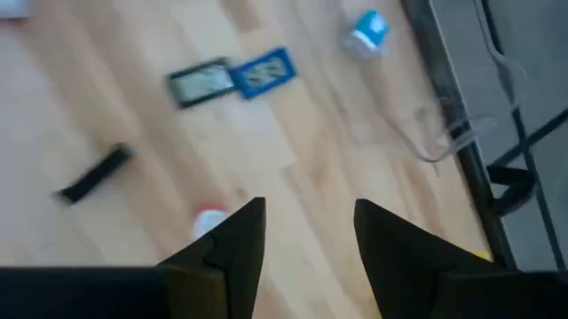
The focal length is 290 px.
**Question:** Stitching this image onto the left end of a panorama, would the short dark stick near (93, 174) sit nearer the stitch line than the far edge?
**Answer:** no

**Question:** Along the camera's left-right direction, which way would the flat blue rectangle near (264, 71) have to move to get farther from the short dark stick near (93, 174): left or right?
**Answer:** right

